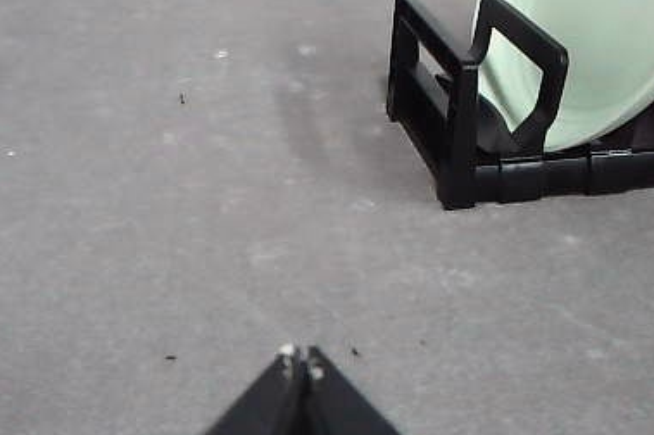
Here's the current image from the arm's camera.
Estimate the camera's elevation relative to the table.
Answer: ~21.2 cm
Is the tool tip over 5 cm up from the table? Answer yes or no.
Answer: Yes
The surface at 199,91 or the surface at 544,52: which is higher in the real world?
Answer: The surface at 544,52
